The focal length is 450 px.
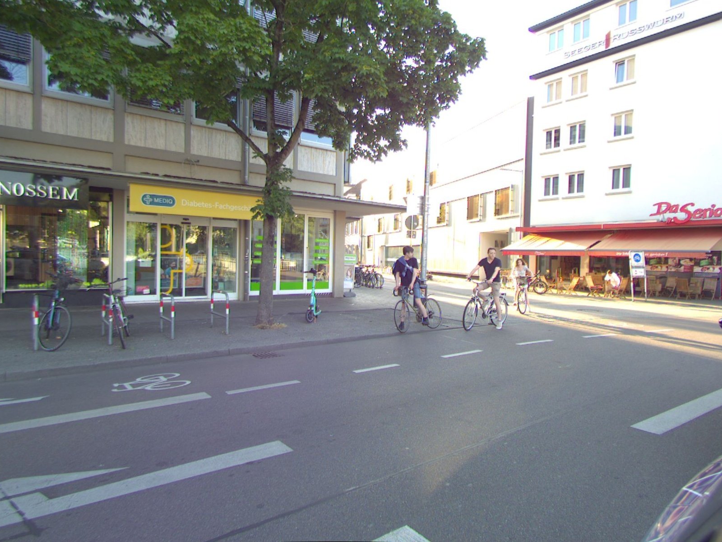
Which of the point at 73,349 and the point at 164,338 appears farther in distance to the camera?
the point at 164,338

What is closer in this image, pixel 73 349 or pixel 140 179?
pixel 73 349

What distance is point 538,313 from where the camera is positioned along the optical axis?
43.0 ft

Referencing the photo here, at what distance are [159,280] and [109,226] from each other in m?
1.99

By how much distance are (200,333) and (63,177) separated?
4.79 meters

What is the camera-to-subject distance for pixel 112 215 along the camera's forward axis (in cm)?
1142

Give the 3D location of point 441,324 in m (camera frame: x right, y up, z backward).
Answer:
(1.89, -1.23, -10.83)

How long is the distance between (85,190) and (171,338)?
4.41 meters

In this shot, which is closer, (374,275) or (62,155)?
(62,155)

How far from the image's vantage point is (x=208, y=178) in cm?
1119

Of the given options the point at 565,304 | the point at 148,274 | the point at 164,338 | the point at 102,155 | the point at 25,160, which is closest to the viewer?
the point at 164,338

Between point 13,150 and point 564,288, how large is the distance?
23.5 meters

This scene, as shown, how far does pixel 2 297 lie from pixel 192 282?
4.65 m

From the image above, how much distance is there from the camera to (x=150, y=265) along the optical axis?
39.9ft

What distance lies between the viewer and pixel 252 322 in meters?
9.95

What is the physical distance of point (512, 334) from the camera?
31.4 feet

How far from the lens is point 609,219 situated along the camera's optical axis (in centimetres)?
2558

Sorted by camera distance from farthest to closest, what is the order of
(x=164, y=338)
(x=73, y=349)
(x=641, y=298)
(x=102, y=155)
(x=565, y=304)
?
(x=641, y=298), (x=565, y=304), (x=102, y=155), (x=164, y=338), (x=73, y=349)

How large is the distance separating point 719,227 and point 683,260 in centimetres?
206

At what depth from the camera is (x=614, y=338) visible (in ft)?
30.6

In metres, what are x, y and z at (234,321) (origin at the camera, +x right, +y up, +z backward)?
(-2.85, -1.10, -9.96)

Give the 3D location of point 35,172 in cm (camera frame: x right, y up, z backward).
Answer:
(-694, 202, -917)

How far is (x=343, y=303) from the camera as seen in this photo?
14.0m
